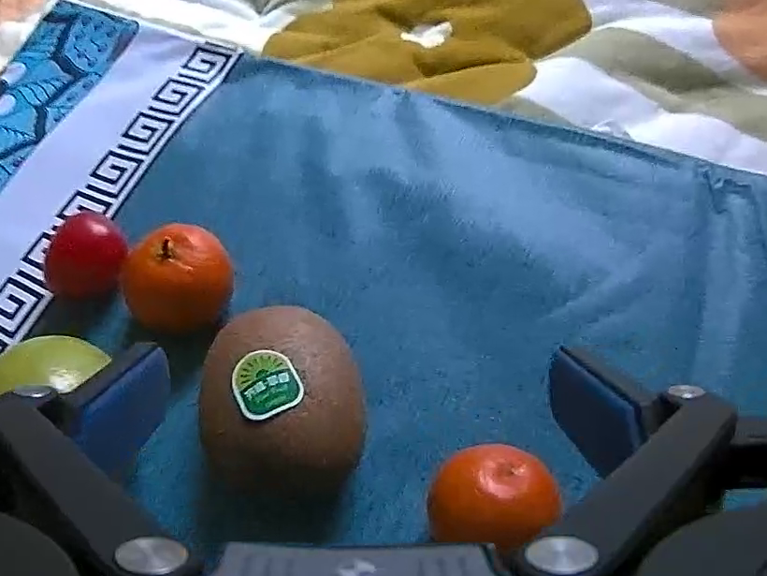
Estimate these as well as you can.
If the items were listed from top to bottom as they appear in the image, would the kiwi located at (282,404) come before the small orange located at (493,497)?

Yes.

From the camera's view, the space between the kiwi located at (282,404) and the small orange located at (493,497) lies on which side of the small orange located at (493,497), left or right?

Left.

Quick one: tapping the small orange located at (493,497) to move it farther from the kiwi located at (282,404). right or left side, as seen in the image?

Left.

